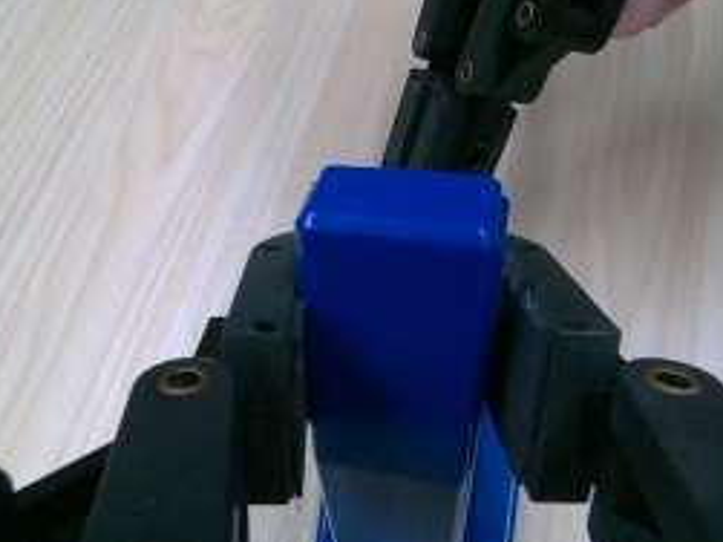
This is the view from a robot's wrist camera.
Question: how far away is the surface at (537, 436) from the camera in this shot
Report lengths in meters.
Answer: 0.075 metres

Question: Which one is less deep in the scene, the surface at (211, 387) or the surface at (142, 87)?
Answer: The surface at (211, 387)

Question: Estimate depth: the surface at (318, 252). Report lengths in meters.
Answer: 0.076 metres

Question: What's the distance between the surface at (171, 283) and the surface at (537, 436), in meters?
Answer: 0.176 metres

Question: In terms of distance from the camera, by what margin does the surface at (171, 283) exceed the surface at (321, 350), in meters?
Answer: 0.143 metres

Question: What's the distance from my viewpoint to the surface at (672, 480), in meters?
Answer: 0.056 metres

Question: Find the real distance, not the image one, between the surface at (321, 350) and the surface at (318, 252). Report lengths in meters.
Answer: 0.014 metres

